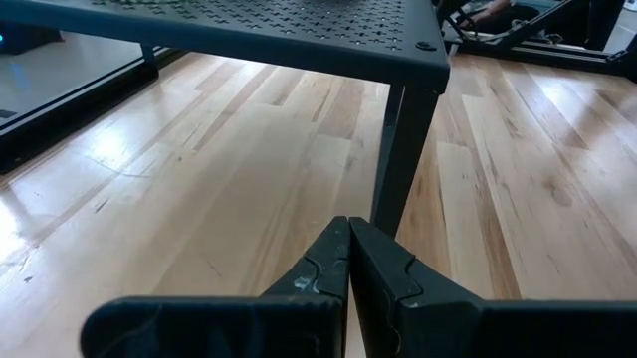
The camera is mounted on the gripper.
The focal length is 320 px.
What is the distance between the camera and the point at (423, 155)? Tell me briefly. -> The point at (423, 155) sits 32.8 cm from the camera.
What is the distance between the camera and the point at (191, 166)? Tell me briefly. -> The point at (191, 166) sits 28.4 cm from the camera.
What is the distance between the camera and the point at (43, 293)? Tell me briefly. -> The point at (43, 293) sits 18.1 cm from the camera.
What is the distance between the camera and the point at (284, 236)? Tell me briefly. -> The point at (284, 236) sits 23.7 cm from the camera.
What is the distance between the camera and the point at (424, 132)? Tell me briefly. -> The point at (424, 132) sits 14.7 cm from the camera.
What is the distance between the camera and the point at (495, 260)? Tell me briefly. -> The point at (495, 260) sits 23.5 cm from the camera.
